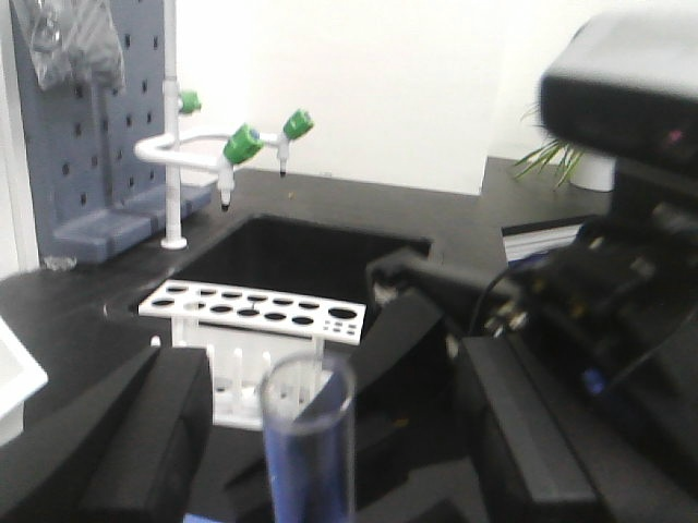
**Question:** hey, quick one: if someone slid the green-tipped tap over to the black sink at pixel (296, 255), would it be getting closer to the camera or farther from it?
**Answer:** farther

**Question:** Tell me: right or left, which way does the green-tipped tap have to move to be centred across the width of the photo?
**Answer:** right

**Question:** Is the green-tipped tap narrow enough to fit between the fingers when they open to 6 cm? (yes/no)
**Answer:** yes

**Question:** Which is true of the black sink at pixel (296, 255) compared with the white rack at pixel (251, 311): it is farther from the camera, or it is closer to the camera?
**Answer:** farther

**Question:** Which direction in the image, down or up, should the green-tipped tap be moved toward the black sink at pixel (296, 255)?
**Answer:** down

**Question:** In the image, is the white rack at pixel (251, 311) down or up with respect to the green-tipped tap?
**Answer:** down

